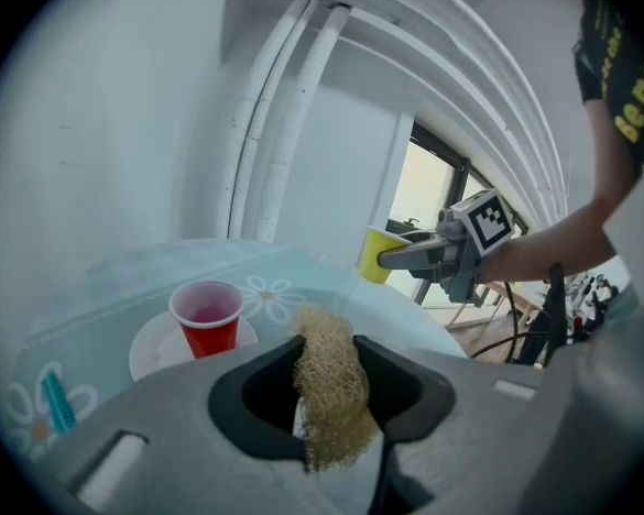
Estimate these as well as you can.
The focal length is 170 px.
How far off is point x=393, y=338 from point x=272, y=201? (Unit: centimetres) roughly 59.0cm
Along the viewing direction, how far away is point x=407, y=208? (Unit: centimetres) Around 136.1cm.
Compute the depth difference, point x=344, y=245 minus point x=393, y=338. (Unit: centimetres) Around 71.9cm deeper.
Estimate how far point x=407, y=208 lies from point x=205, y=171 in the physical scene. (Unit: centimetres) About 151.8cm apart.
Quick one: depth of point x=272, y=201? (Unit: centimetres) Approximately 60.8cm.
